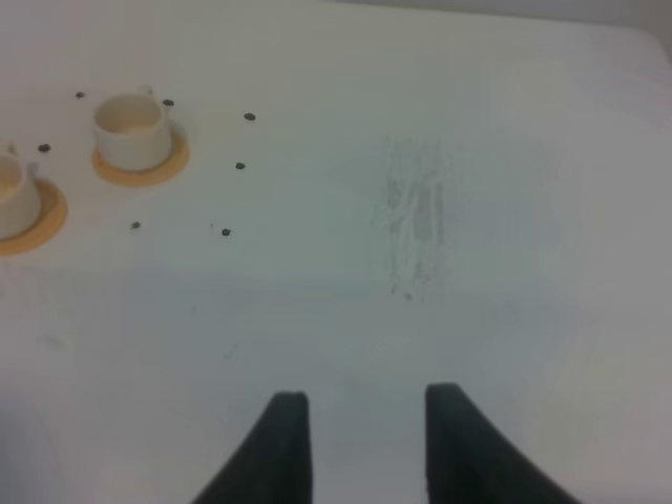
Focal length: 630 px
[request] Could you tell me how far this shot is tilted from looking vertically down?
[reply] 40 degrees
